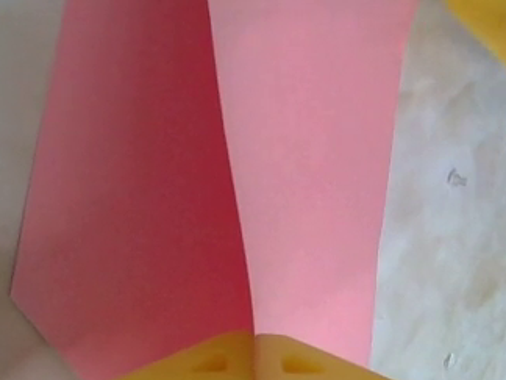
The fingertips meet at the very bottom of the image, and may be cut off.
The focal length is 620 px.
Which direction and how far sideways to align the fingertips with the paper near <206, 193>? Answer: 9 mm to the left
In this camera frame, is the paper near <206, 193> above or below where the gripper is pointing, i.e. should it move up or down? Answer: up
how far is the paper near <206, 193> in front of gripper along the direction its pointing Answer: 33 mm
